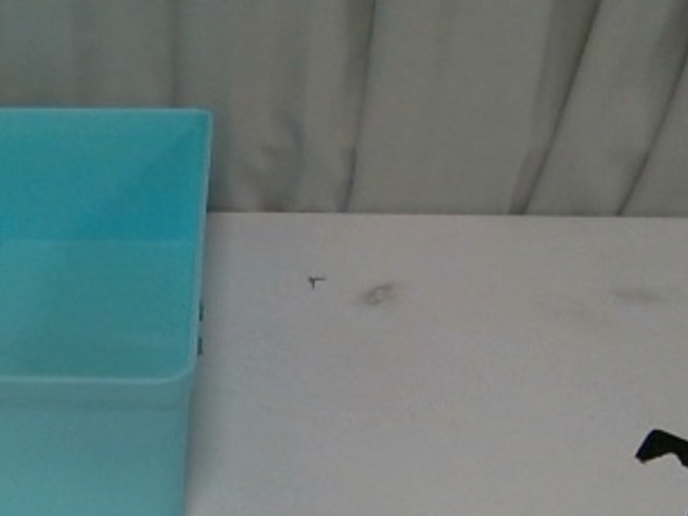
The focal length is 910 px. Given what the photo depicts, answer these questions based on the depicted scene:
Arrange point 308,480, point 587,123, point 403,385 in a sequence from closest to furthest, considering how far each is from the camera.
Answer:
point 308,480
point 403,385
point 587,123

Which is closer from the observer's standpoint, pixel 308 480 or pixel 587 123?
pixel 308 480

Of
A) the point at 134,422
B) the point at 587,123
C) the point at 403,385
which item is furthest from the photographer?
the point at 587,123

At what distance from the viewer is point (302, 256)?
68.5cm

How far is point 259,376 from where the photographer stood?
547mm

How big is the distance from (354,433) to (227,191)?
0.234 metres

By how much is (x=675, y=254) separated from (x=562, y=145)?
0.448 ft

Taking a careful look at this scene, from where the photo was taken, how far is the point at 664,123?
692mm

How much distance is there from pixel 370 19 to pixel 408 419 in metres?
0.273

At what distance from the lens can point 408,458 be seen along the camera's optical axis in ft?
1.629

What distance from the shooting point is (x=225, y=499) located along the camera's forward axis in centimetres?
45.4

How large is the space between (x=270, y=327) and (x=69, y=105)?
216 millimetres

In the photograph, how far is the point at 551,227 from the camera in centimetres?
76.7

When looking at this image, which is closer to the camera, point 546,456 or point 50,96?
point 546,456

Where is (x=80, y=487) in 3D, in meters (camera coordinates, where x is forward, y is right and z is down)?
(0.372, -0.113, 0.098)

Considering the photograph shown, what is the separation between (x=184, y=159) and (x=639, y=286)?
1.116ft

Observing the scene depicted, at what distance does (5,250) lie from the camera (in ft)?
2.075

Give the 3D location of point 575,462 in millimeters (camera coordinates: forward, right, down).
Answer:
(508, 125, 112)

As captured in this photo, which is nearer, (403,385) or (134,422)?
(134,422)

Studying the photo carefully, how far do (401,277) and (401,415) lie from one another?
0.535ft

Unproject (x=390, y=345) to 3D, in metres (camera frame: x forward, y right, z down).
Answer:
(0.590, 0.028, 0.056)

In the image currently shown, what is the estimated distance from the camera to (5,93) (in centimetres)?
61.2

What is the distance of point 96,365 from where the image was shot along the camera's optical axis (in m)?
0.520
